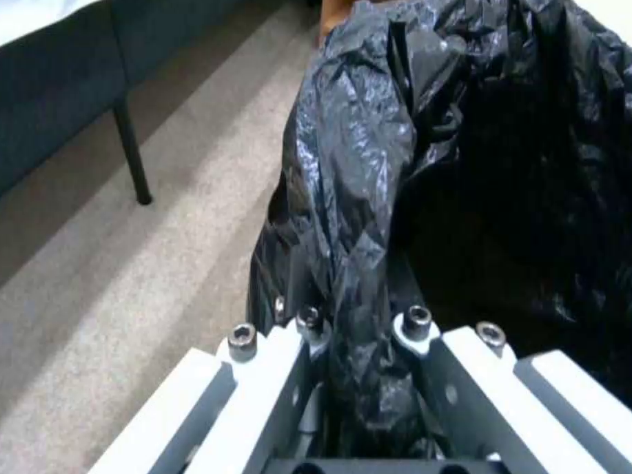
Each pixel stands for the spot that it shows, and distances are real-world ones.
### Any idea how far the point at column 130, row 438 is from the point at column 614, row 196?
22.9 centimetres

### Tell me if the point at column 614, row 196 is nearer to the camera than 7 centimetres.
no

### Identify whichever of the point at column 340, row 332 and the point at column 563, row 251 lies farther from the camera.
the point at column 563, row 251

### Along the viewing direction, how far away is the point at column 173, row 271?
59.3 centimetres

### Work out how far the point at column 27, row 55 is from the point at column 533, row 273.
52.1 centimetres

### Would you say the point at column 130, row 438 sits under 10 centimetres away from the camera?
yes

